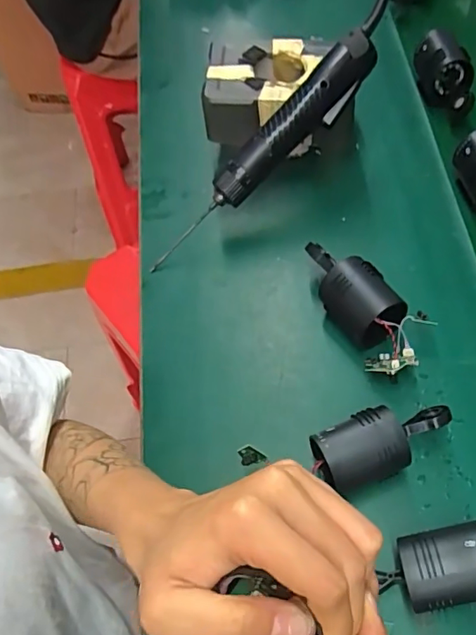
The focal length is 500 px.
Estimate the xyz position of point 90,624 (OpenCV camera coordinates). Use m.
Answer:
(-0.093, 0.200, 0.303)

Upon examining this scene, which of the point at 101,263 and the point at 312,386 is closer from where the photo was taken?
the point at 312,386

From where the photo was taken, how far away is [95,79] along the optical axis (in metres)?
1.351

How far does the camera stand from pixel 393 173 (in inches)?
23.99

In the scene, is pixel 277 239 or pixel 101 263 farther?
pixel 101 263

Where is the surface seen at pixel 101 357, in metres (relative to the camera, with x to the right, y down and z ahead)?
(-0.347, 0.139, 1.431)

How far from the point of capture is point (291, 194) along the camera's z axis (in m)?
0.624

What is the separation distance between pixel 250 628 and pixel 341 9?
895 millimetres

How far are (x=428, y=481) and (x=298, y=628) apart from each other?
0.261 metres

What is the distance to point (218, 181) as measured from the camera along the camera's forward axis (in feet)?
1.767

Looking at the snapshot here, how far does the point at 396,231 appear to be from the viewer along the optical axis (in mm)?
556

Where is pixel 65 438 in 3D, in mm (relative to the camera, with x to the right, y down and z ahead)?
(-120, 95, 376)

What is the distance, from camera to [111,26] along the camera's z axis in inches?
48.76

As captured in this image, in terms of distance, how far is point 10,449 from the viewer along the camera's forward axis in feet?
0.994

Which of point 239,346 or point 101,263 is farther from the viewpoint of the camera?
point 101,263

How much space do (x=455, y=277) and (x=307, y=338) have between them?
16.4 cm

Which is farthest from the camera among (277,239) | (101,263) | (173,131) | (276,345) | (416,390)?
(101,263)

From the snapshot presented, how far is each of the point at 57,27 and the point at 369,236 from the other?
100.3cm

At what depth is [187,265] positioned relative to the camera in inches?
22.52

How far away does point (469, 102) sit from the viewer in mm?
637

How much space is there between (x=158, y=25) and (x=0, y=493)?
80.1cm

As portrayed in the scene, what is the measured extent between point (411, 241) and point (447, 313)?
102 millimetres

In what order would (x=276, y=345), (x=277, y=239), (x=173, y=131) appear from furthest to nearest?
(x=173, y=131) → (x=277, y=239) → (x=276, y=345)
